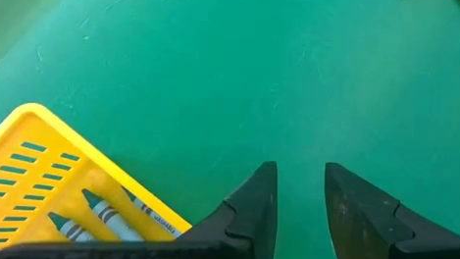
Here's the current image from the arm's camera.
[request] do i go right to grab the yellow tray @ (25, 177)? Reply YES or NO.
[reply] NO
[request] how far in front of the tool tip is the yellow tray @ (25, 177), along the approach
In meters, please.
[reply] Looks like 0.043 metres.
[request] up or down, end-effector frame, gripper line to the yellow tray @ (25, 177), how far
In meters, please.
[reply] Moving 0.026 metres down aligns it.
